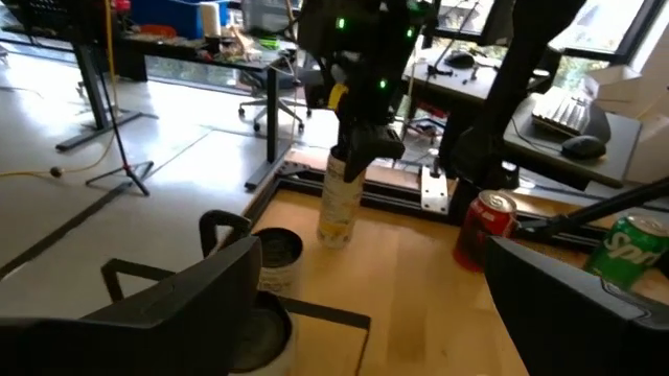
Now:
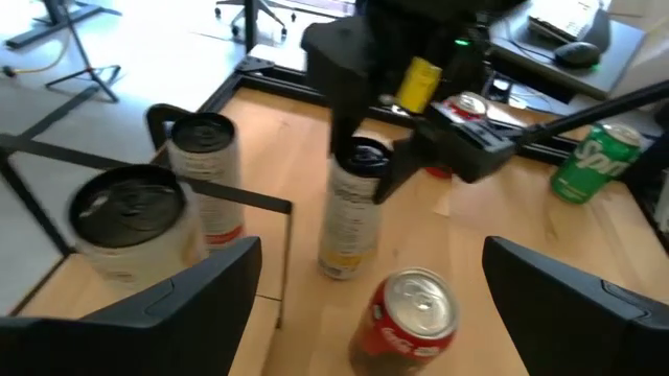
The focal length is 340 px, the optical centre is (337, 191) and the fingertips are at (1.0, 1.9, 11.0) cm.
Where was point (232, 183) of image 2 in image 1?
[296, 294]
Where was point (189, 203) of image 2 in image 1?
[291, 326]
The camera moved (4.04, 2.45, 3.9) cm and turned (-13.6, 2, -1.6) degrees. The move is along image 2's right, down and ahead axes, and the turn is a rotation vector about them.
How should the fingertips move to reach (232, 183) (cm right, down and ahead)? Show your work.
Same point in image 1: (296, 294)
Lens distortion: small
Corrected for the turn = (296, 294) rotated by (13.6, -2, 1.6) degrees = (284, 209)
Shift in x = 284 - 232 = 52 px
Pixels from centre = 284 - 337 = -53 px
Depth = (focal length · move right - pixels from centre · move ahead) / shift = (340 · 4.04 - (-53) · 3.9) / 52 = (1373.6 - (-206.7)) / 52 = 1580.3 / 52 = 30.4 cm
Right of the camera = (x - centre x) · depth / focal length = (232 - 337) · 30.4 / 340 = -9.4 cm
Down from the camera = (y - centre y) · depth / focal length = (183 - 191) · 30.4 / 340 = -0.7 cm
From the fingertips = (right, down, depth) - fingertips = (-9.4, -0.7, 30.4) - (1.0, 1.9, 11.0) = (-10.4, -2.6, 19.4) cm
Would closing now pinch that exact spot? no
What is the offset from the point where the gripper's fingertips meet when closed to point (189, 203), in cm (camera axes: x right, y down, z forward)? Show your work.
Same point in image 1: (291, 326)
Lens distortion: small
Corrected for the turn = (291, 326) rotated by (13.6, -2, 1.6) degrees = (280, 238)
Shift in x = 280 - 189 = 91 px
Pixels from centre = 280 - 337 = -57 px
Depth = (focal length · move right - pixels from centre · move ahead) / shift = (340 · 4.04 - (-57) · 3.9) / 91 = (1373.6 - (-222.3)) / 91 = 1595.9 / 91 = 17.5 cm
Right of the camera = (x - centre x) · depth / focal length = (189 - 337) · 17.5 / 340 = -7.6 cm
Down from the camera = (y - centre y) · depth / focal length = (203 - 191) · 17.5 / 340 = 0.6 cm
From the fingertips = (right, down, depth) - fingertips = (-7.6, 0.6, 17.5) - (1.0, 1.9, 11.0) = (-8.6, -1.3, 6.5) cm
Would closing now pinch that exact spot? no
